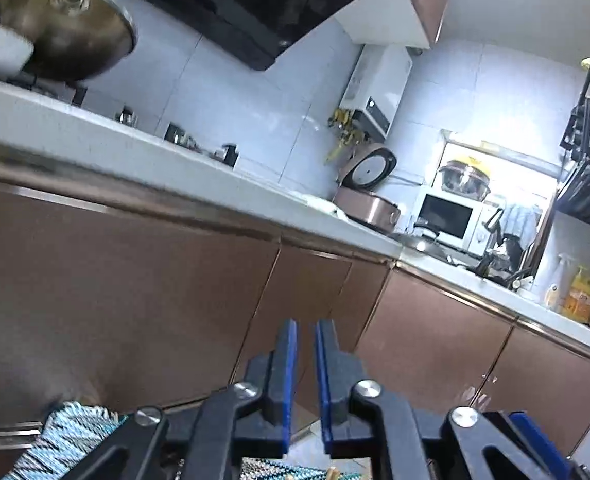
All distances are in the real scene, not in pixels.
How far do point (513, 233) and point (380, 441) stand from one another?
51.86 inches

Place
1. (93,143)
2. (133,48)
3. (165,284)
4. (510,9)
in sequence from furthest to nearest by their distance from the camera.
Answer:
1. (510,9)
2. (133,48)
3. (165,284)
4. (93,143)

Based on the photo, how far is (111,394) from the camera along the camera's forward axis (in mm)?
344

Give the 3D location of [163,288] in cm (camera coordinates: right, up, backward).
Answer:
(-16.3, -6.0, -36.7)

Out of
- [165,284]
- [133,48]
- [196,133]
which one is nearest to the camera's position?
[165,284]

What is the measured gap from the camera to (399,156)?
1617mm

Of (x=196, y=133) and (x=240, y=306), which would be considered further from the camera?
(x=196, y=133)

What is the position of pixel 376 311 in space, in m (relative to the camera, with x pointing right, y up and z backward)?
(0.272, -0.238, -1.015)

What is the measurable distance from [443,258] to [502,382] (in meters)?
0.479

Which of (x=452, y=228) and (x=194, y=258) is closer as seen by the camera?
(x=194, y=258)

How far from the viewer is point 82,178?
24.5cm

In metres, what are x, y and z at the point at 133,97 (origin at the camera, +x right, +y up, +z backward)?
(-0.447, 0.392, -0.727)

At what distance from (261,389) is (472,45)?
83.47 inches

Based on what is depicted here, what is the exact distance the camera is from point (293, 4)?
745mm

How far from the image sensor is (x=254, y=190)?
1.377 ft

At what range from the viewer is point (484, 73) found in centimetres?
138.3

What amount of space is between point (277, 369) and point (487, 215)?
1488 mm

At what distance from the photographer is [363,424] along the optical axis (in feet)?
0.233

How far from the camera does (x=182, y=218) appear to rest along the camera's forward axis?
35.5 cm

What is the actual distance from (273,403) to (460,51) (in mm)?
2081

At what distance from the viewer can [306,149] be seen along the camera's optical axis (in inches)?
53.10

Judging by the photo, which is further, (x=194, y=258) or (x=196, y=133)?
(x=196, y=133)

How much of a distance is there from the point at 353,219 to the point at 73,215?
1255 mm
